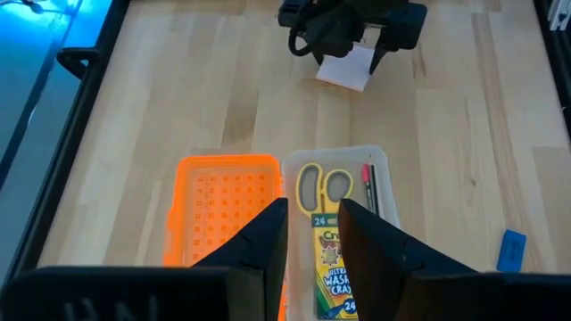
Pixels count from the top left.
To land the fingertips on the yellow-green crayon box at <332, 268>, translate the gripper 3.7 cm to the right, 16.1 cm down and 16.1 cm forward.
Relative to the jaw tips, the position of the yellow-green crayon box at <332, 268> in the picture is lower.
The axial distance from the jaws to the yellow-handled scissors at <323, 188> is 24.8 cm.
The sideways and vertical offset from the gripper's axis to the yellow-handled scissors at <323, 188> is 3.5 cm to the right and 10.4 cm down.
